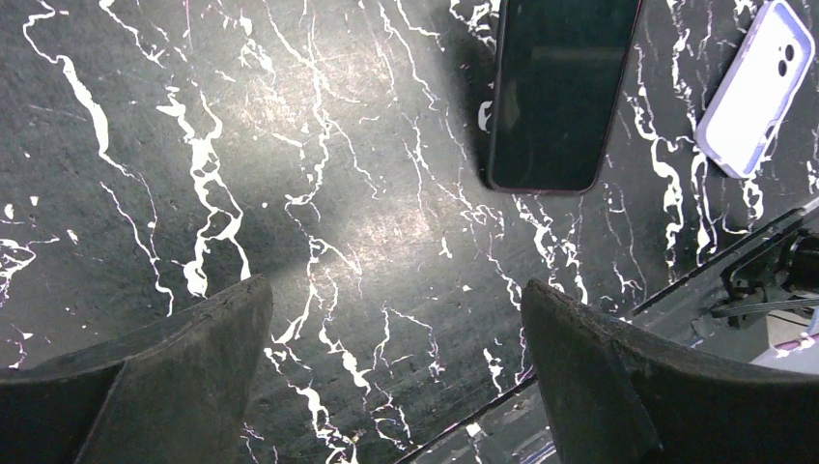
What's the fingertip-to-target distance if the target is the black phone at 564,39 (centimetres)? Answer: 17.8 cm
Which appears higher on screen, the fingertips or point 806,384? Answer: the fingertips
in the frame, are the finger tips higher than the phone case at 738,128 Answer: nope
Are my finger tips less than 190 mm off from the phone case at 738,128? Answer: nope
